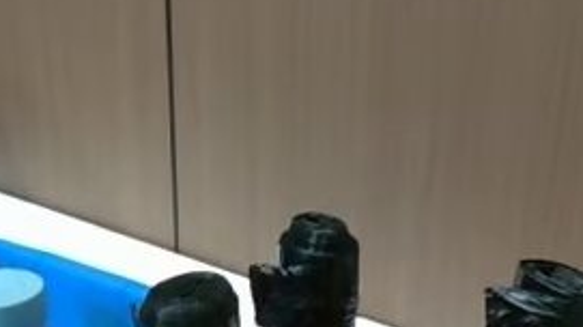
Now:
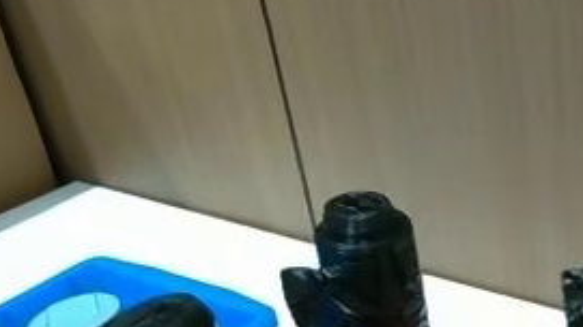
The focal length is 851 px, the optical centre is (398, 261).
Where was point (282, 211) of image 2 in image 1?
[141, 215]
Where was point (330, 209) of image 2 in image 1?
[296, 222]
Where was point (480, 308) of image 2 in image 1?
hidden
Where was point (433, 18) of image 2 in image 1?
[333, 76]
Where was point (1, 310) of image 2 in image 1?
out of view
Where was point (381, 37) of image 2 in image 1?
[281, 82]
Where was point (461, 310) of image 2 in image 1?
hidden
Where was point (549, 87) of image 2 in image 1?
[424, 149]
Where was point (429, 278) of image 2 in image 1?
hidden
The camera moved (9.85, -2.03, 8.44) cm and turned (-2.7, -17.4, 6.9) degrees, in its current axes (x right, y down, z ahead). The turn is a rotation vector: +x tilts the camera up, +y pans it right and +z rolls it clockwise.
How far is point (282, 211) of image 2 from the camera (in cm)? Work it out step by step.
Same point in image 1: (141, 215)
Lens distortion: small
Without the rotation = (141, 215) rotated by (2.7, 17.4, -6.9) degrees = (400, 192)
Disparity in x = 400 − 282 = 118 px
Pixels from centre = 400 − 398 = 2 px
Depth = (focal length × move right − pixels from centre × move ahead) ÷ disparity = (851 × 9.85 − 2 × 8.44) ÷ 118 = (8382.35 − 16.88) ÷ 118 = 8365.47 ÷ 118 = 70.9 cm
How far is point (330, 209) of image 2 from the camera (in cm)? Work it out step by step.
Same point in image 1: (296, 222)
Lens distortion: small
Without the rotation = (296, 222) rotated by (2.7, 17.4, -6.9) degrees = (550, 178)
Disparity in x = 550 − 330 = 220 px
Pixels from centre = 550 − 398 = 152 px
Depth = (focal length × move right − pixels from centre × move ahead) ÷ disparity = (851 × 9.85 − 152 × 8.44) ÷ 220 = (8382.35 − 1282.88) ÷ 220 = 7099.47 ÷ 220 = 32.3 cm
